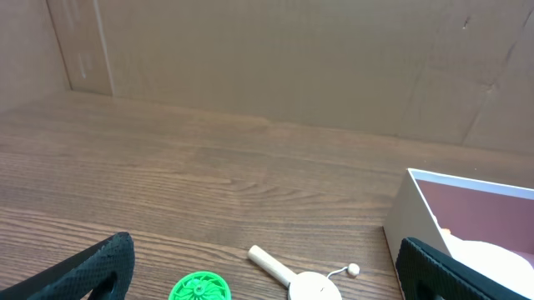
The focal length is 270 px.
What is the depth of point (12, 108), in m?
0.53
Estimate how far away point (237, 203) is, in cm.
36.4
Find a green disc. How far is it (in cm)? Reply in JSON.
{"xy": [203, 286], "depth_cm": 23.2}
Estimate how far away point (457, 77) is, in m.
0.54
